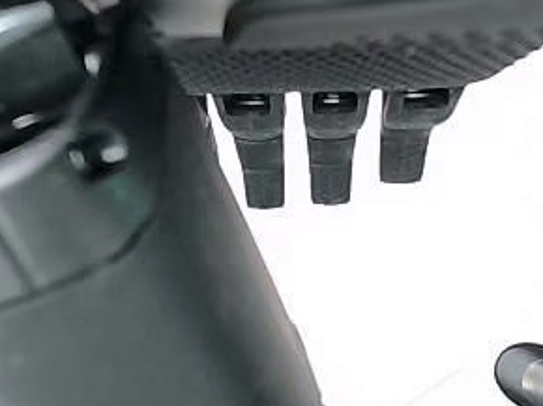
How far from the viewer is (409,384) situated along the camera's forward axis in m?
0.62

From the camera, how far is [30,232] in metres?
0.05

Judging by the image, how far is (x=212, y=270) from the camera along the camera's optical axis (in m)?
0.07

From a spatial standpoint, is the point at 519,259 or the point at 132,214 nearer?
the point at 132,214

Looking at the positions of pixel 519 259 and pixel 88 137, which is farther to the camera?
pixel 519 259

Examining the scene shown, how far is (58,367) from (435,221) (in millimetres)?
631

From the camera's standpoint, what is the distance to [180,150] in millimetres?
63

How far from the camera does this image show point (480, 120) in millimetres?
663

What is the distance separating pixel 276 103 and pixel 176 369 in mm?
77

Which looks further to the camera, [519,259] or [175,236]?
[519,259]

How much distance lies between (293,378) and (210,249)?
0.02 m

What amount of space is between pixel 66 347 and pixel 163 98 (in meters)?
0.03

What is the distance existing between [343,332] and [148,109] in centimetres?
63.5

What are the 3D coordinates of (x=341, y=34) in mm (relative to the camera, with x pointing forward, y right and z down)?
(69, 8, -20)

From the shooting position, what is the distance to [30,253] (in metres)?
0.05

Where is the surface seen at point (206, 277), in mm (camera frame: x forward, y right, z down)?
(65, -8, 9)

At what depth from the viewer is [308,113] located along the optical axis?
0.14 metres

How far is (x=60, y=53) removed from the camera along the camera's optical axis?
5.6 cm

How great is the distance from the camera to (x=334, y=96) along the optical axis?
12.9 cm

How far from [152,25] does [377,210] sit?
25.11 inches

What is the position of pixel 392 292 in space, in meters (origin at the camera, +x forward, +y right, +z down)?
(0.653, 0.138, 0.107)
